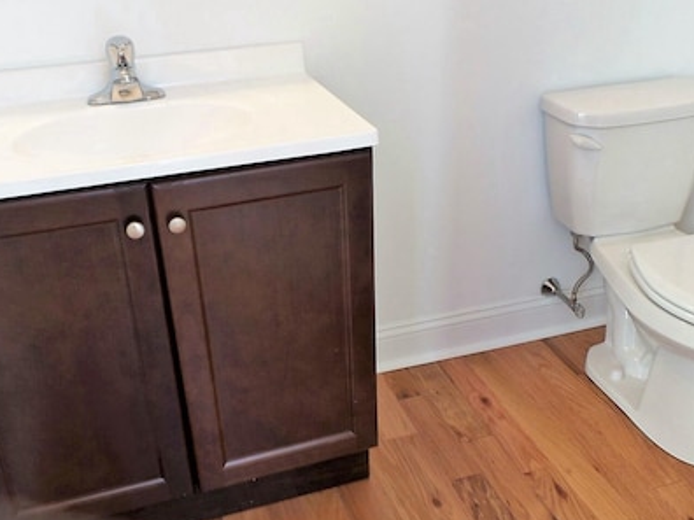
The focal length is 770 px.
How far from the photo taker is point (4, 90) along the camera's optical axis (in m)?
1.56

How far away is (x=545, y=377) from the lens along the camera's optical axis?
216cm

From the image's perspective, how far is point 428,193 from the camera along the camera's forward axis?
6.58ft

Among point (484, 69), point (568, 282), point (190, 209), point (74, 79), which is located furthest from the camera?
point (568, 282)

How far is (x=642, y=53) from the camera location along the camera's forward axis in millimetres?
2003

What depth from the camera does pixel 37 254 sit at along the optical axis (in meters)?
1.28

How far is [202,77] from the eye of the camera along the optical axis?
1.68 meters

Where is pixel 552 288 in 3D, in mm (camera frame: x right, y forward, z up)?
(598, 2256, -81)

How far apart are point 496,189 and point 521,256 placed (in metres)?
0.24

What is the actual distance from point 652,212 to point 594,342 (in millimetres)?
480

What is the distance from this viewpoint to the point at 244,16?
1.67 m

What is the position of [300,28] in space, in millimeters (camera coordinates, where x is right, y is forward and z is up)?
(-104, 1724, 516)

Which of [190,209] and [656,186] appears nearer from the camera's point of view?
[190,209]

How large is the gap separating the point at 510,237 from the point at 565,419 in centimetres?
51

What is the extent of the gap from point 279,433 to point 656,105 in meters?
1.16

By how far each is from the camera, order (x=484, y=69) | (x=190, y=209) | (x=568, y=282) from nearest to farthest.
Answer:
(x=190, y=209) < (x=484, y=69) < (x=568, y=282)

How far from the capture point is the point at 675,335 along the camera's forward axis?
1.72 metres

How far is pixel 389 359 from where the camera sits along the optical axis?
219 cm

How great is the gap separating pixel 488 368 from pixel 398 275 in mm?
391

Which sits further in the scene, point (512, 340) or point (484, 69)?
point (512, 340)

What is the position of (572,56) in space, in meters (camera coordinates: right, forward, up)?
(0.57, 1.95, 0.51)

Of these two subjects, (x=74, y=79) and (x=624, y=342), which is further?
(x=624, y=342)

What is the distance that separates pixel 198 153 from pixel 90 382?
0.48 meters
